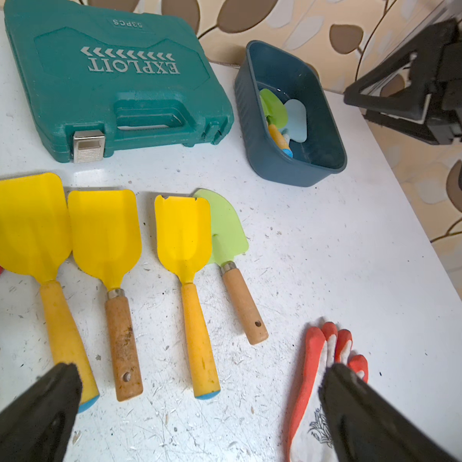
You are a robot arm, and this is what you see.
<question>Sideways, where's the small green trowel at pixel 229,236 compared to the fingertips? (in millimeters) No need to be exact. Just the number. Count right as positive.</question>
<answer>37</answer>
<question>How far ahead of the fingertips, along the gripper's axis, is the small green trowel at pixel 229,236? (in millimeters) No need to be exact. Just the number.</question>
<answer>235</answer>
